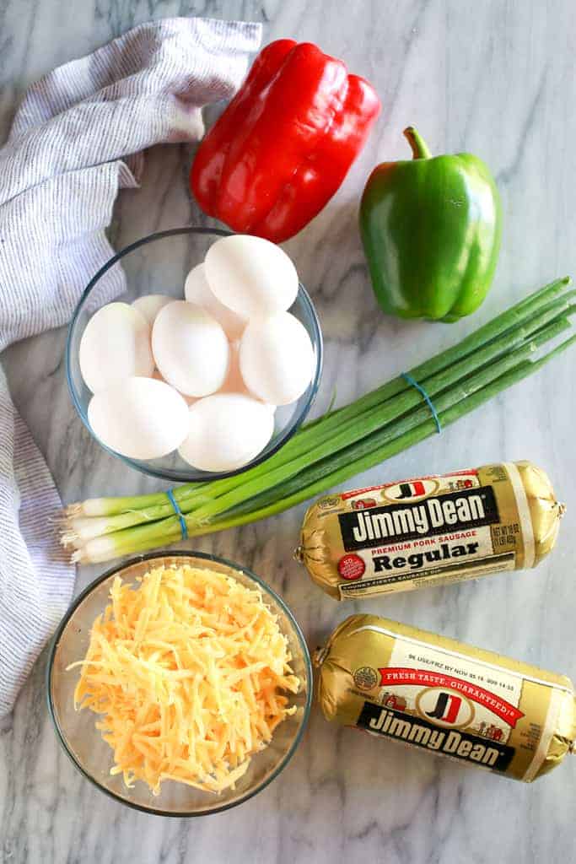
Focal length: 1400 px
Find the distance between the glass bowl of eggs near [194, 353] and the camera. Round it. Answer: 0.79 meters
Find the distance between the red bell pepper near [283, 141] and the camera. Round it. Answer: 0.84 meters
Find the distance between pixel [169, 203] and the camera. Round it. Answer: 0.90 meters
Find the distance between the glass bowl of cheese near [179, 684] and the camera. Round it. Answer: 0.79 meters
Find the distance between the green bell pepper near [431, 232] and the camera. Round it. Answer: 0.84 meters
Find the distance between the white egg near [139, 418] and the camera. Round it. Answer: 0.77 meters
